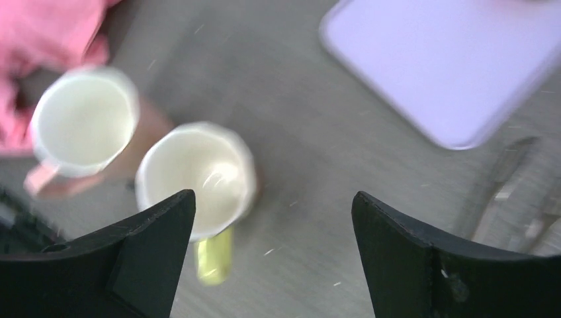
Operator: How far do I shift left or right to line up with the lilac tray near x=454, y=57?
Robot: Right by 20.9 centimeters
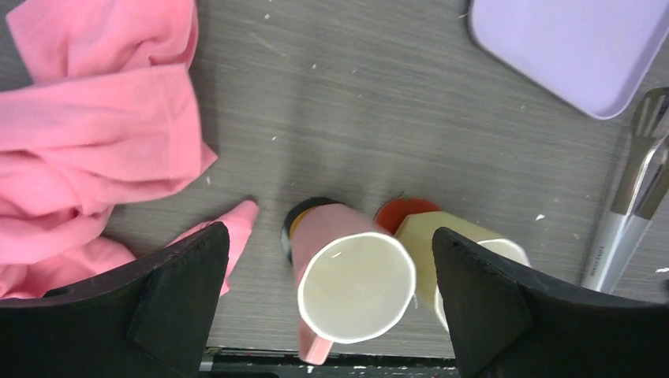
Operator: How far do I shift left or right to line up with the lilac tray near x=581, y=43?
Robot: Right by 26.2 centimeters
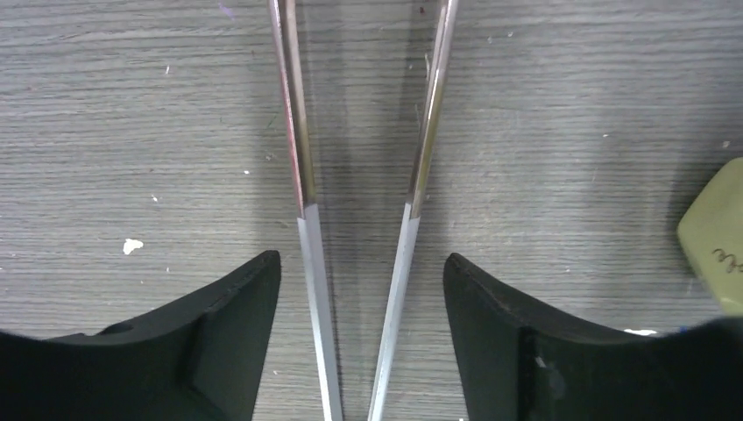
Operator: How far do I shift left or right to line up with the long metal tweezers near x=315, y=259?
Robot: Left by 2.0 centimeters
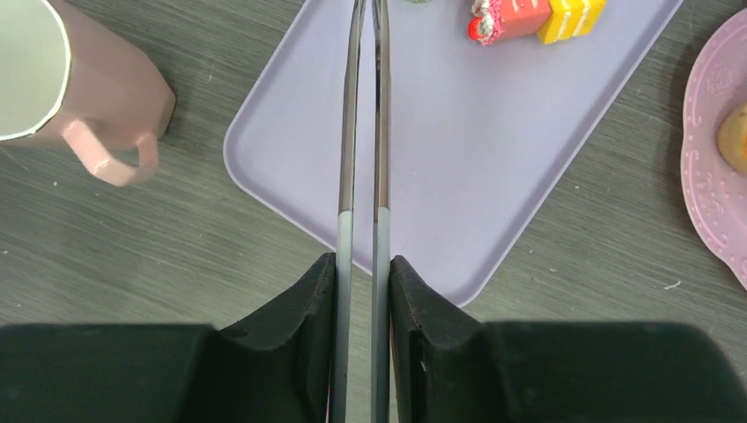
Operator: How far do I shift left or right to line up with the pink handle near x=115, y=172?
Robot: Left by 13.4 centimeters
